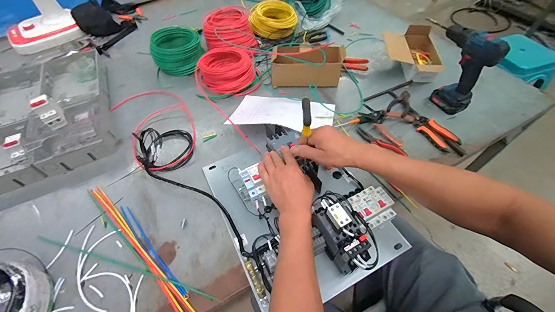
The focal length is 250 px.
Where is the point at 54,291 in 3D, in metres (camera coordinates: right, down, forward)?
(-0.439, 0.267, 0.501)

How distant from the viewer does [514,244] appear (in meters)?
0.380

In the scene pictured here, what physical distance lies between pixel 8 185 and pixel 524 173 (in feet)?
7.306

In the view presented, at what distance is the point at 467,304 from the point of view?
52.2cm

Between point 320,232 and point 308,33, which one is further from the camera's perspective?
point 308,33

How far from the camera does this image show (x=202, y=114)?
79.2 centimetres

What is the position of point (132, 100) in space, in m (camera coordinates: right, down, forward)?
(-0.476, -0.182, 0.832)

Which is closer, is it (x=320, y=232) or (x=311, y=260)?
(x=311, y=260)

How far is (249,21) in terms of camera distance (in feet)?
3.230

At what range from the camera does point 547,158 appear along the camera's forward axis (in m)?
1.468

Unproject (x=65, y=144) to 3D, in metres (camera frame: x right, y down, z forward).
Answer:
(-0.549, -0.029, 0.657)

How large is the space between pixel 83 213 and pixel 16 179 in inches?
8.24

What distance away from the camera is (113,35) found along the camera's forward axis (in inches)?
43.88

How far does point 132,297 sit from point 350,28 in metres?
1.147

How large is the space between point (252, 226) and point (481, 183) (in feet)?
1.398

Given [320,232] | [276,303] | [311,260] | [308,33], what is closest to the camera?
[276,303]

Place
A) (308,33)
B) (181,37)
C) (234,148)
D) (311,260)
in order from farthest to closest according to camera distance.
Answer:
1. (308,33)
2. (181,37)
3. (234,148)
4. (311,260)

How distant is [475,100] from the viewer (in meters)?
0.775

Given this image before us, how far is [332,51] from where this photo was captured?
862mm

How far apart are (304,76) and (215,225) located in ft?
1.758

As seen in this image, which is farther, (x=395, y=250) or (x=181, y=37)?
(x=181, y=37)

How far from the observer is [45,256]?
0.542 metres

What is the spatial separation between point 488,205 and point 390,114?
38.7 cm
